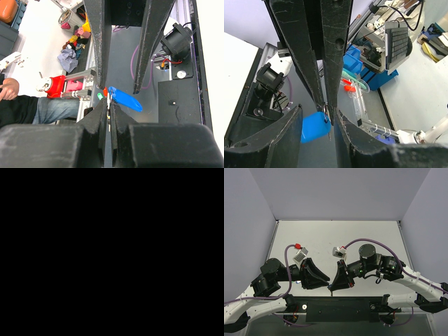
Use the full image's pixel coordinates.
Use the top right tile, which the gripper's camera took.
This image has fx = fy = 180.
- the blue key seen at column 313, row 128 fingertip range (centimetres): 1.9
